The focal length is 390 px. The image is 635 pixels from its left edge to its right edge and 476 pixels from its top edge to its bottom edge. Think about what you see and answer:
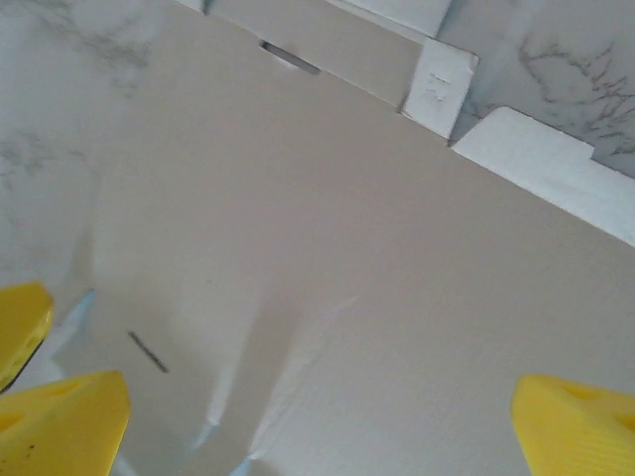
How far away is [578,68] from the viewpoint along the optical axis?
0.142 m

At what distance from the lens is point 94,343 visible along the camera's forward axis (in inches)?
10.84

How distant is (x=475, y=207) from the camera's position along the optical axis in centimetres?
15.9

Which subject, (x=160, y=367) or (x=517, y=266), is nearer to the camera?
(x=517, y=266)

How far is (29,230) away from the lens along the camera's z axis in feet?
1.023

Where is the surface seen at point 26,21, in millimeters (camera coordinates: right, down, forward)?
(-231, -174, 307)

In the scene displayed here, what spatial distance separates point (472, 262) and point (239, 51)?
0.537 ft

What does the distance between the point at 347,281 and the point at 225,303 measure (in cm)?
7.6

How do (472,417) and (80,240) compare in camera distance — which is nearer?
(472,417)

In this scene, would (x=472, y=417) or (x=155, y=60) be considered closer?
(x=472, y=417)

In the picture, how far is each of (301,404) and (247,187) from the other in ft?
0.382

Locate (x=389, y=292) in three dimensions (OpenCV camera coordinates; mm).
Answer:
(32, 23, 176)

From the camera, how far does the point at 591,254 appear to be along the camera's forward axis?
0.141 meters

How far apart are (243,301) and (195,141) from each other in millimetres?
98

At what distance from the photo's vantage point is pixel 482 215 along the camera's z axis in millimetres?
158

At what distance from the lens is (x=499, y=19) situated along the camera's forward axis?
0.154 meters

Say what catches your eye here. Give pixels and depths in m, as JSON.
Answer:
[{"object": "soft buckle", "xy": [268, 397], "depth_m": 0.207}, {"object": "short slit", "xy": [147, 351], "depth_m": 0.250}]

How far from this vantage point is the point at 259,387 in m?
0.210
